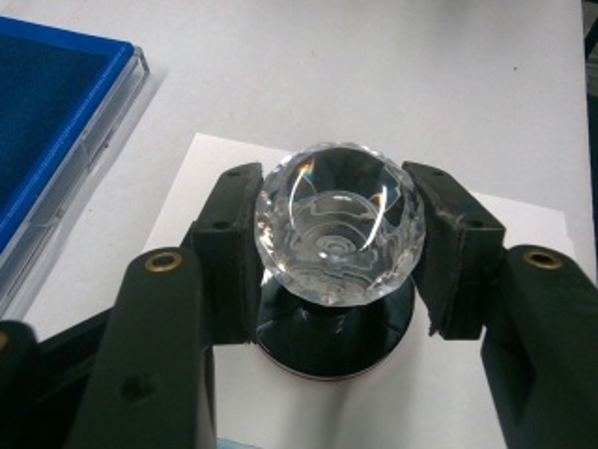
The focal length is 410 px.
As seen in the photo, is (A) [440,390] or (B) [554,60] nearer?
(A) [440,390]

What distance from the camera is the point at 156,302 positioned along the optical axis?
0.065m

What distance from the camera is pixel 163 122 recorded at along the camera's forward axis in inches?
6.72

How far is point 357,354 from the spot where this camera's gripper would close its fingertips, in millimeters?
40

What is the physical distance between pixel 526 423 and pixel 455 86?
0.507 feet

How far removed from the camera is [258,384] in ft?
0.408

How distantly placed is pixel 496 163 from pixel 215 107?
0.389ft

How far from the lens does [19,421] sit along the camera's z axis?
53 millimetres

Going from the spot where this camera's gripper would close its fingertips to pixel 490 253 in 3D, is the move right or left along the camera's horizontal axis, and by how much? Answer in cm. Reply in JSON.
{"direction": "right", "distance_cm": 2.8}

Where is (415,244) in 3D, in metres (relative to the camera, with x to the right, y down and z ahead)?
(0.024, 0.004, 0.084)

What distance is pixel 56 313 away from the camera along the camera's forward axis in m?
0.134

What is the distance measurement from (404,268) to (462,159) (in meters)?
0.097

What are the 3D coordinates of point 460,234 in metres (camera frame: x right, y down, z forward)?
(0.030, 0.002, 0.073)

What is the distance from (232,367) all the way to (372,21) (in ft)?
0.564

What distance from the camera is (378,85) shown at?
180mm

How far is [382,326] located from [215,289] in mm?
48

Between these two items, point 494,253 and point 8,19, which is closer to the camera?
point 494,253

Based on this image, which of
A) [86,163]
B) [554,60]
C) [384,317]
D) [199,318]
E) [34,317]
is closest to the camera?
[199,318]

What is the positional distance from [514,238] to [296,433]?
10.2 cm

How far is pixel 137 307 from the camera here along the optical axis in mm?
64

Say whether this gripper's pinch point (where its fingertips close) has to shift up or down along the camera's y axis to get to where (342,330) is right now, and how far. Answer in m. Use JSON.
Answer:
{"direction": "down", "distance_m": 0.033}

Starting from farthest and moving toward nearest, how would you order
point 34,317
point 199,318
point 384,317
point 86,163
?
point 86,163, point 34,317, point 384,317, point 199,318

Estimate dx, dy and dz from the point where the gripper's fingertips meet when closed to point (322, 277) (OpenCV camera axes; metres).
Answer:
(-0.003, 0.016, -0.022)

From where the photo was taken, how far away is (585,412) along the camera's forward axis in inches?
1.81

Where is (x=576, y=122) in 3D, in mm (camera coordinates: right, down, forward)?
(120, -44, 171)

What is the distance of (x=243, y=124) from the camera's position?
170 mm

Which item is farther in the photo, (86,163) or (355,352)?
(86,163)
